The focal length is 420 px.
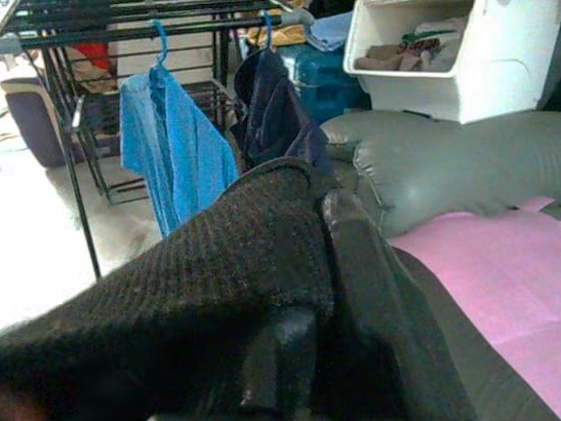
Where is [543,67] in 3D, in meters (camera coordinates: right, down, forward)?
(0.669, -0.365, 1.055)

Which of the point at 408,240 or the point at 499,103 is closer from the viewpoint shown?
the point at 408,240

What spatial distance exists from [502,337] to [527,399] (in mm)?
82

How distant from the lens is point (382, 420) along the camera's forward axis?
7.2 cm

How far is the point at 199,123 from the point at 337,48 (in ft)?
2.058

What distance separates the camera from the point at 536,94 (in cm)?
108.7

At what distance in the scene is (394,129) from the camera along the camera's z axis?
0.942 m

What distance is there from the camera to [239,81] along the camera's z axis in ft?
2.735

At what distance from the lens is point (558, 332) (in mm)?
614

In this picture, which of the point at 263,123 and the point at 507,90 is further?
the point at 507,90

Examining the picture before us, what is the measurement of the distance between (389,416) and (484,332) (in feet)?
2.045

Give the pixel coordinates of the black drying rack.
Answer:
(122, 5)

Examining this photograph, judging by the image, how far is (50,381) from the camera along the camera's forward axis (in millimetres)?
72

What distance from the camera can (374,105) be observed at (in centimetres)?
116.0

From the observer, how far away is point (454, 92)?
937 millimetres

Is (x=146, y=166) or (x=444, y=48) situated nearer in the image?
(x=146, y=166)

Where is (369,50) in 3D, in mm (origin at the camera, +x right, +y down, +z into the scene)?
(242, -434, 1121)

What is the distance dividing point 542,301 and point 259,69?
611 mm
